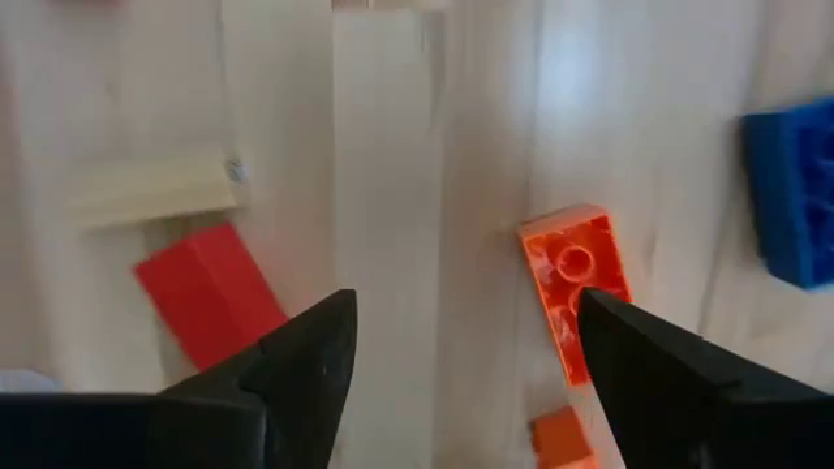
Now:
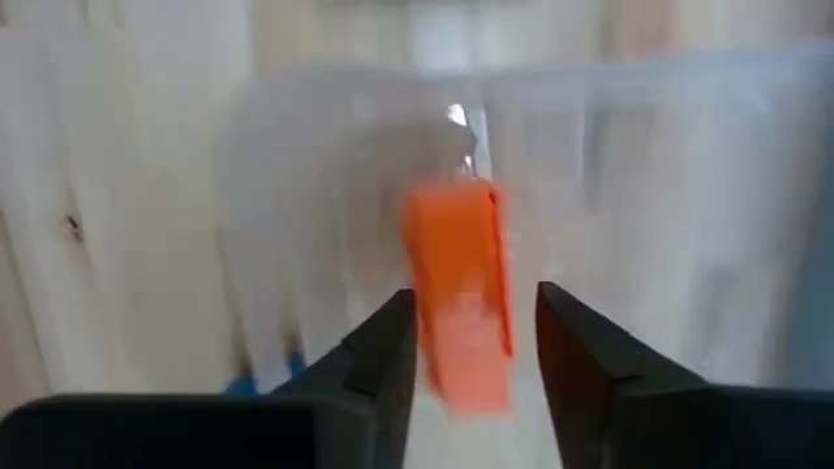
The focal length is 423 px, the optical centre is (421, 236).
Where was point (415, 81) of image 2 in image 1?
out of view
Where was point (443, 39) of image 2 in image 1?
out of view
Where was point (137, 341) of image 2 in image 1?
[631, 87]
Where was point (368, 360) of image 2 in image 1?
on the gripper
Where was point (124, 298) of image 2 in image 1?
[633, 32]
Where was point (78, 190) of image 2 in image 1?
out of view
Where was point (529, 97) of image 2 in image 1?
out of view
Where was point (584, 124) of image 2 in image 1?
out of view
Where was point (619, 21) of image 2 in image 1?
out of view
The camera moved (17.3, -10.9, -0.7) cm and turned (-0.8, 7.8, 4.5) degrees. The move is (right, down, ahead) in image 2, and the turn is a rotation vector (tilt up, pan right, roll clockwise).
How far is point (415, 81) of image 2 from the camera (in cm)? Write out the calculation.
Same point in image 1: out of view, so can't triangulate
Depth ≈ 15.8 cm
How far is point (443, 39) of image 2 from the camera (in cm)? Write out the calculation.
Same point in image 1: out of view, so can't triangulate
Depth ≈ 15.5 cm
